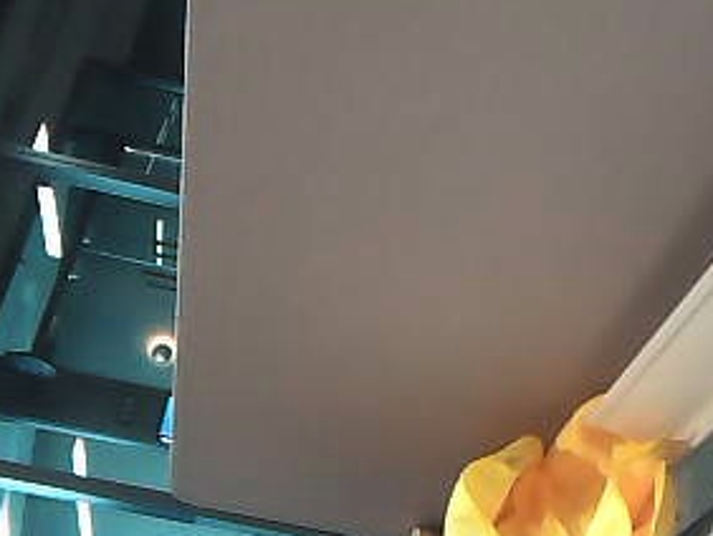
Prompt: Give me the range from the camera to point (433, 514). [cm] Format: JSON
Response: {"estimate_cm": 104.7}

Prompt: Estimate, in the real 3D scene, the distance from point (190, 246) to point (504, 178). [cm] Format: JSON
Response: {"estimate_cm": 20.9}

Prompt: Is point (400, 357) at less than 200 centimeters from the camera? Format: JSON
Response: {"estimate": true}

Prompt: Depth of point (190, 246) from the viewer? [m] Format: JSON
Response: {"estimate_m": 0.707}

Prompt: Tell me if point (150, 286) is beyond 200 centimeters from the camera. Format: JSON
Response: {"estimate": true}

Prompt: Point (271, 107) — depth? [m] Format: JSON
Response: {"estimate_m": 0.582}

